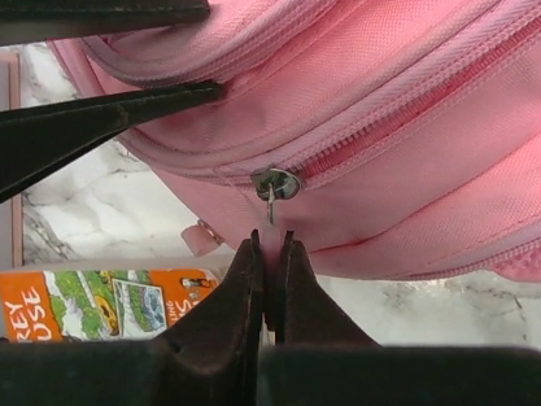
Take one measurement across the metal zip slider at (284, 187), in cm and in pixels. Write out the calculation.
Physical span ~ 1.1 cm
Edge pixels: (260, 199), (300, 181)
Span in pixels = sqrt((300 - 260)**2 + (199 - 181)**2) = 44 px
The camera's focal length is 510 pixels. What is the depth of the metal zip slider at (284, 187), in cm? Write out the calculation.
Distance = focal length * physical span / span in pixels = 510 * 1.1 / 44 = 12.8 cm
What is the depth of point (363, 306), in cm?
25.5
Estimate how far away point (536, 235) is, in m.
0.138
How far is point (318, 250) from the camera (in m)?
0.157
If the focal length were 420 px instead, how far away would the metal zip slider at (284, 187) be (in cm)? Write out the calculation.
Distance = focal length * physical span / span in pixels = 420 * 1.1 / 44 = 10.5 cm
